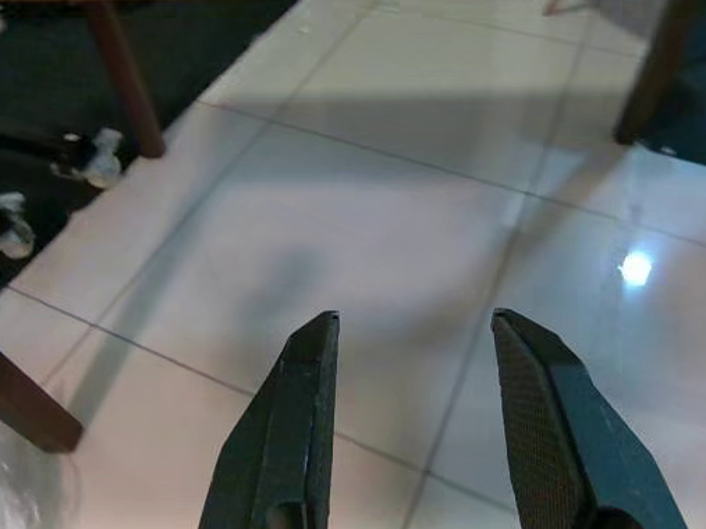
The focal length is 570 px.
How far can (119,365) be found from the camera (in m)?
0.787

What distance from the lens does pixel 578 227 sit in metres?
0.932

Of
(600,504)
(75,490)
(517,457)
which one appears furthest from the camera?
(75,490)

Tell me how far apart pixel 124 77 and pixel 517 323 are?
3.240 ft

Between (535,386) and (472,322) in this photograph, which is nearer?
(535,386)

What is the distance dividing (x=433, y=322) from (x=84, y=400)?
1.629ft

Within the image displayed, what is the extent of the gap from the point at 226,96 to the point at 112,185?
0.944ft

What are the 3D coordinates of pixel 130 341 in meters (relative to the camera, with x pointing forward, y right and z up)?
(0.808, -0.320, -0.111)

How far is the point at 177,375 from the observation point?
2.559 feet

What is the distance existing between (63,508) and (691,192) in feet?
3.519

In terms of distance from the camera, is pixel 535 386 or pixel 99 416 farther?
pixel 99 416

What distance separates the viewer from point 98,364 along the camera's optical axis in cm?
78.8

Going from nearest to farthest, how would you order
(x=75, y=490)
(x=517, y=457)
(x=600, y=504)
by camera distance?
(x=600, y=504) < (x=517, y=457) < (x=75, y=490)

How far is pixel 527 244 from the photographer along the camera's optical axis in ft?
2.999

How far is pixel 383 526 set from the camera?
66.6cm

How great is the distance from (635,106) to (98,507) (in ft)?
3.444

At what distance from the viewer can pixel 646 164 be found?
1.010m

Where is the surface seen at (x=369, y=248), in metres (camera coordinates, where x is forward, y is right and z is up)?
(0.900, 0.027, 0.026)

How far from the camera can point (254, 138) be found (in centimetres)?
103.9

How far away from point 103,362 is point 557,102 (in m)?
0.943

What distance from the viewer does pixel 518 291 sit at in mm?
860

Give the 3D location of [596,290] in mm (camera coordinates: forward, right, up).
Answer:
(864, 377, -40)

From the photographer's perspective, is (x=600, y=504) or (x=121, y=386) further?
(x=121, y=386)
